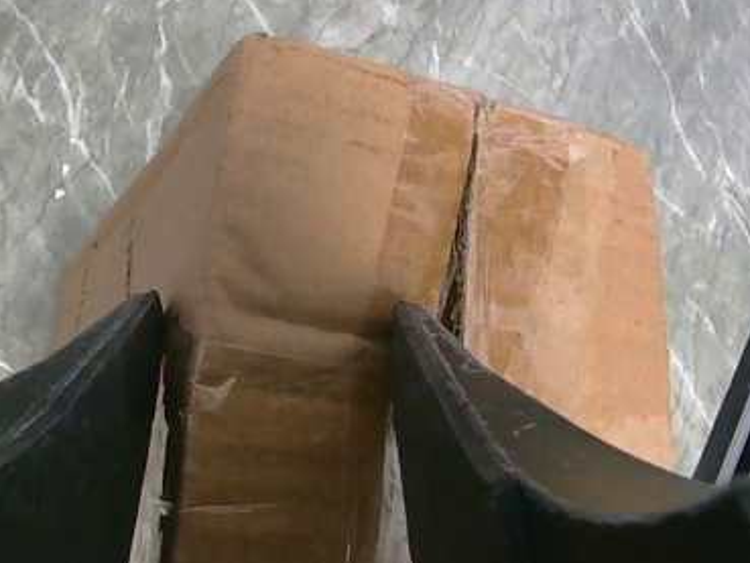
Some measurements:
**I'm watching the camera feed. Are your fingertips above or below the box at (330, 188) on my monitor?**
Below.

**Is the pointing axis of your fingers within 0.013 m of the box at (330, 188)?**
Nope.

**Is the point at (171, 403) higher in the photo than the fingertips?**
Nope.

